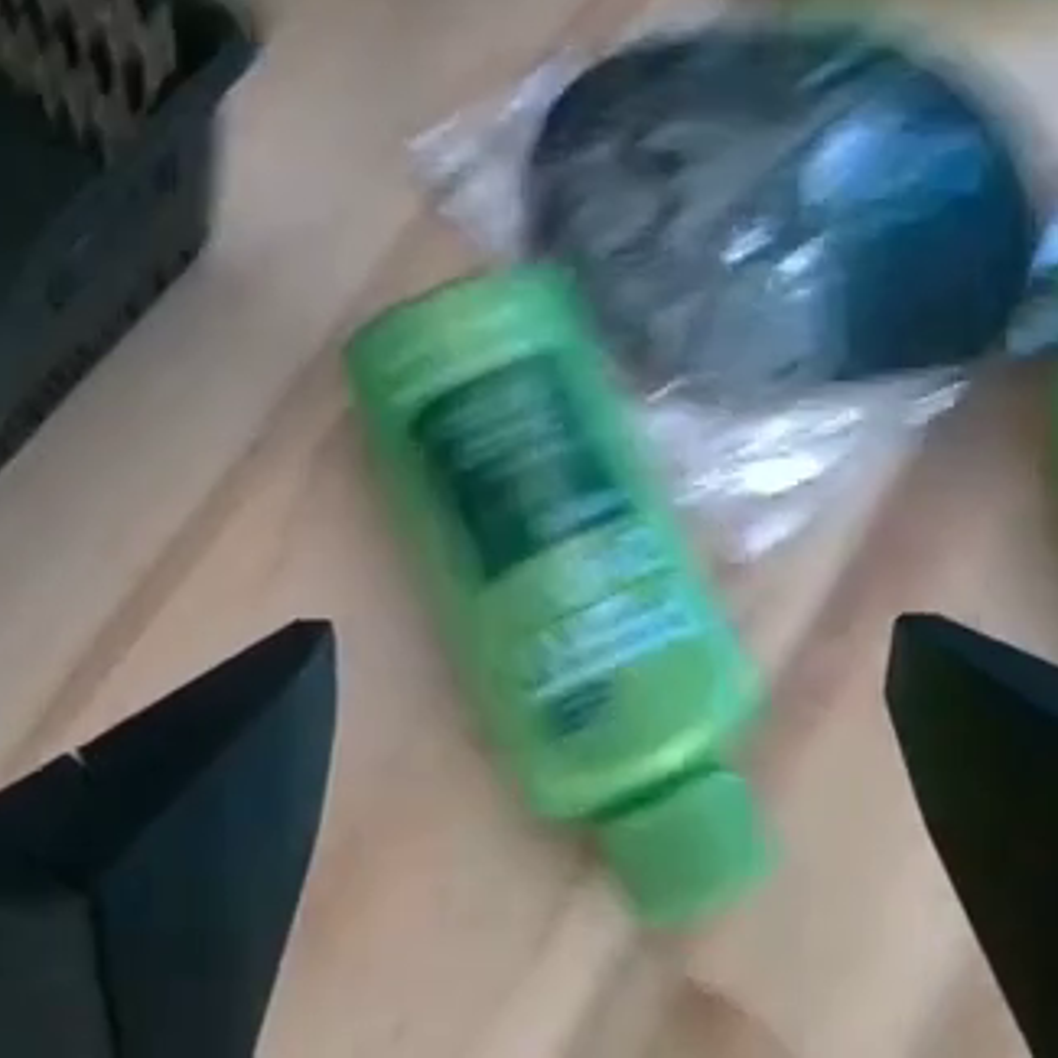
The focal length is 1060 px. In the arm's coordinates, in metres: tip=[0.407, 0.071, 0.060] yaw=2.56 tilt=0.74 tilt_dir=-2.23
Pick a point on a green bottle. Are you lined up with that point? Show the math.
Green bottle: pixel (545, 568)
Where the gripper would land if lowered vertically: (586, 715)
Gap right in the picture ≈ -0.007 m
Gap up in the picture ≈ 0.021 m
Picture right, in the arm's axes = (cos(yaw), sin(yaw)) = (cos(2.56), sin(2.56)) = (-0.836, 0.549)
Picture up, in the arm's axes = (-sin(yaw), cos(yaw)) = (-0.549, -0.836)
Move = gap right × picture right + gap up × picture up = -0.007 × (-0.836, 0.549) + 0.021 × (-0.549, -0.836) = (-0.006, -0.021) m
New position = tip + move = (0.407, 0.071) + (-0.006, -0.021) = (0.401, 0.050) m
Distance to move = √((-0.006)² + (-0.021)²) = 0.022 m
Lined up (within 0.02 m)? 0.022 ≥ 0.02, so no
